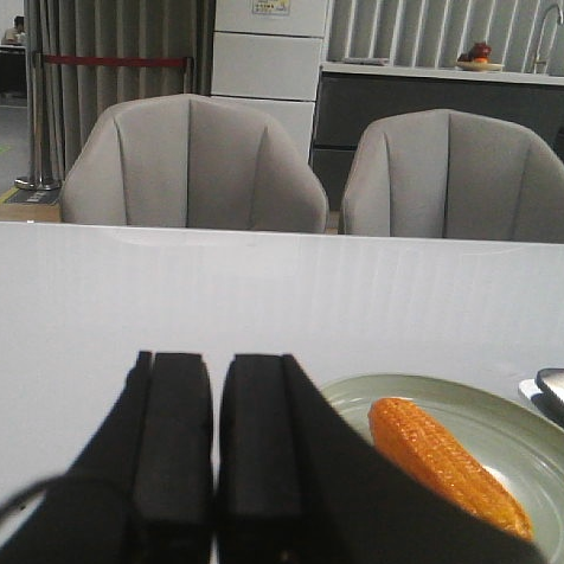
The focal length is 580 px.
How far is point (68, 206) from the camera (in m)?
1.002
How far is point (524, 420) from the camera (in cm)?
41.8
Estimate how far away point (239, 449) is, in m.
0.086
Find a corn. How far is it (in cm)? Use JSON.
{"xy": [410, 437], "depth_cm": 36.3}
